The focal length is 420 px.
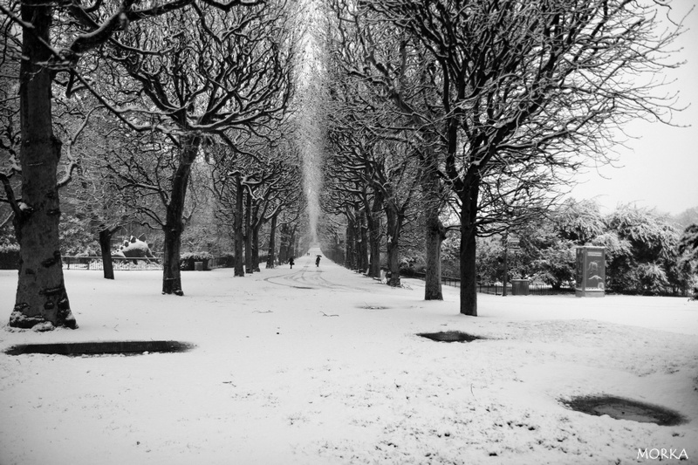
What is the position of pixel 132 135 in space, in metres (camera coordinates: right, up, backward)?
(-8.78, 3.92, -16.97)

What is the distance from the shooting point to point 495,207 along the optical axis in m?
13.9

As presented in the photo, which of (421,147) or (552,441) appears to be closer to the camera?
(552,441)

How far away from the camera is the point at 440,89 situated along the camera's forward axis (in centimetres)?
1714

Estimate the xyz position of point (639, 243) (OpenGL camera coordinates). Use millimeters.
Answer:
(17807, -694, -25656)

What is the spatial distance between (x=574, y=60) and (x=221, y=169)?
21712 mm

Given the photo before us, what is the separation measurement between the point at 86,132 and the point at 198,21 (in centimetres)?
1035

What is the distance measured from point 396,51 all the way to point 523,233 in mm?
11199

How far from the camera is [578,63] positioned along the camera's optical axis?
33.1 feet

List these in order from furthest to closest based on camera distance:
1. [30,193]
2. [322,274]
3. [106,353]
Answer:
[322,274]
[30,193]
[106,353]

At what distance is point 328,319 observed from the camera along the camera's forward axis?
11.5 meters

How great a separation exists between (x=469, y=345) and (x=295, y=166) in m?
29.1

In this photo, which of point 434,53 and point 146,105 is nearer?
point 434,53

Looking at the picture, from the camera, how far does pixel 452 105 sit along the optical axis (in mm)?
11734

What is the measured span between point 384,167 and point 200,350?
792 inches

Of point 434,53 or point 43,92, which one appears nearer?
point 43,92

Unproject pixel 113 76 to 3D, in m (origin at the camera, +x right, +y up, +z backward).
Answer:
(-8.55, 5.68, -15.24)

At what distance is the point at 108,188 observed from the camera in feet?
71.1

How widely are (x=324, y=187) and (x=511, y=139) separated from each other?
2609cm

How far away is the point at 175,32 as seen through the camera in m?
13.1

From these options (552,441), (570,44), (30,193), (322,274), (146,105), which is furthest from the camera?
(322,274)

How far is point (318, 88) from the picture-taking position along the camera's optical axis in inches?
968

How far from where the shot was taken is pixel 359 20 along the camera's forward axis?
15.1 meters
